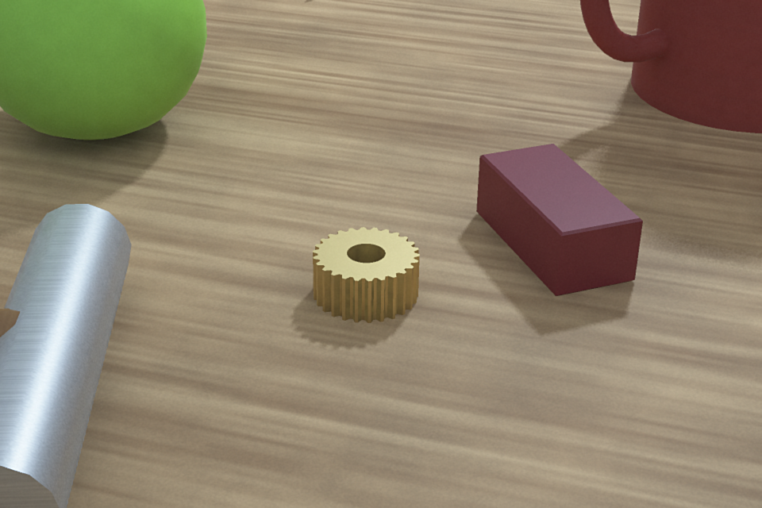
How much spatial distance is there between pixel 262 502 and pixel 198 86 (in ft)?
0.787

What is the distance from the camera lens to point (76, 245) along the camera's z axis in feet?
1.062

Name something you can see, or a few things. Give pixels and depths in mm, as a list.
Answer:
- gear (366, 275): 338 mm

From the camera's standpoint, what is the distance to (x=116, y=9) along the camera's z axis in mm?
395

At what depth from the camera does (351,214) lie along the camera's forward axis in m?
0.395

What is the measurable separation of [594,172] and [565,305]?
8.6cm

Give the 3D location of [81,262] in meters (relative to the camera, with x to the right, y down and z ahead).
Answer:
(-0.076, 0.002, 0.319)

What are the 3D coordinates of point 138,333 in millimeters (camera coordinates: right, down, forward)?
(-65, 21, 336)

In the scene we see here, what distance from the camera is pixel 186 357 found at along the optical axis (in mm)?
327

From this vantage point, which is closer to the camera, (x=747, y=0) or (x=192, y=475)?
(x=192, y=475)

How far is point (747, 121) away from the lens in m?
0.451

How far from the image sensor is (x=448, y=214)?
1.300ft

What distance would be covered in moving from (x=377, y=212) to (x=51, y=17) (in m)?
0.118

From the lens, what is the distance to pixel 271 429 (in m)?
0.302

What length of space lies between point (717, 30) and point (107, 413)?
0.841ft

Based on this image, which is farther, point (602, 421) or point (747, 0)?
point (747, 0)

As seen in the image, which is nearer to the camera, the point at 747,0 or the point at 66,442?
the point at 66,442

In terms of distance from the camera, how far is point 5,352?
0.283m
